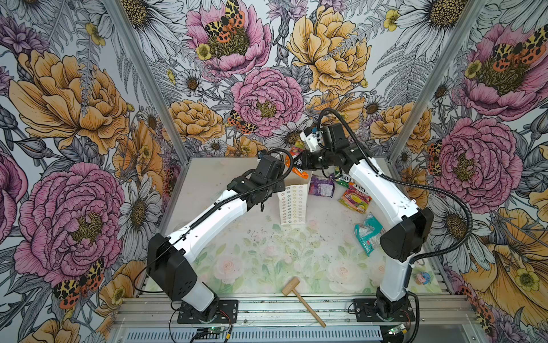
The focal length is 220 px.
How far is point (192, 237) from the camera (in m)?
0.449
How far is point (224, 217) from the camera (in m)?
0.496
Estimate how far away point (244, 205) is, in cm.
52.8
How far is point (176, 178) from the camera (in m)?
1.192
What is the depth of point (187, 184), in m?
1.130
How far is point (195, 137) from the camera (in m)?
1.173
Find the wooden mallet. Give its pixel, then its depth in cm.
(291, 285), 79.3 cm
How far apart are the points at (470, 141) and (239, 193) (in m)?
0.825
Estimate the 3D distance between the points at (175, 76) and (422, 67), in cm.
103.6
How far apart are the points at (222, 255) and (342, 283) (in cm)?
48.3
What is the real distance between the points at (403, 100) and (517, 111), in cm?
44.1
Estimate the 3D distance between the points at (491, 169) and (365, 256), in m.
0.514
